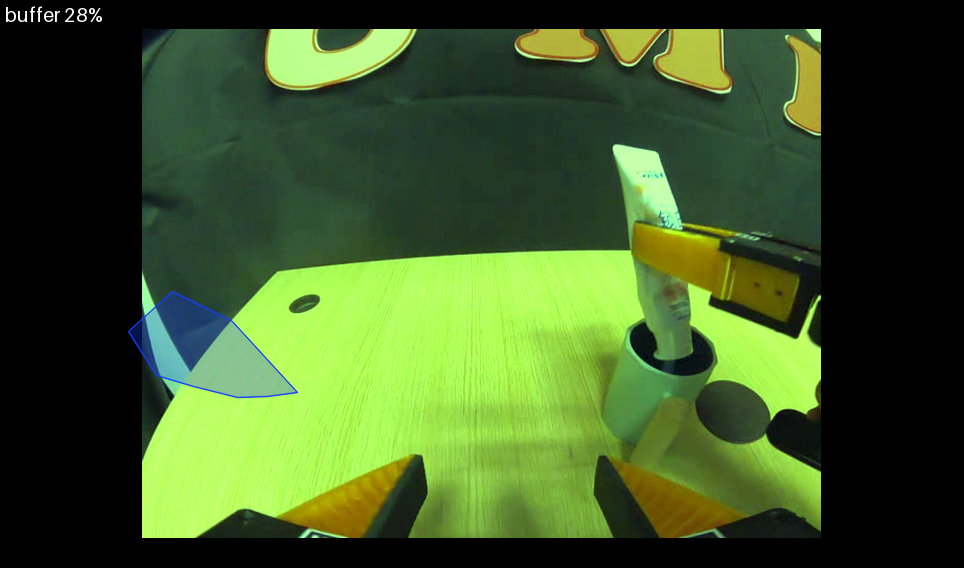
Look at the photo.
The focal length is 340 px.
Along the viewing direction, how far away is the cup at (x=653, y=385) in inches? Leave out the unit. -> 8.1
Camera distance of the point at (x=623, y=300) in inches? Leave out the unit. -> 17.4
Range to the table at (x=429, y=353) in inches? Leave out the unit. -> 14.6
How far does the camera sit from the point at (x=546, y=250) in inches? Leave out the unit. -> 23.6
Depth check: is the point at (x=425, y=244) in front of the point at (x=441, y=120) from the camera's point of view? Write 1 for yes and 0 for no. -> 0
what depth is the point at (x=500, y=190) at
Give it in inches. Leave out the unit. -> 20.9
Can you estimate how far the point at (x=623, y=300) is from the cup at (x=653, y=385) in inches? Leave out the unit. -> 10.0
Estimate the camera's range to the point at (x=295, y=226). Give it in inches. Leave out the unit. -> 22.6
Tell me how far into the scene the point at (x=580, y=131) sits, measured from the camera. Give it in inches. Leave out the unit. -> 18.0
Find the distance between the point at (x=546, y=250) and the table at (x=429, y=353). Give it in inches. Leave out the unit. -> 13.2
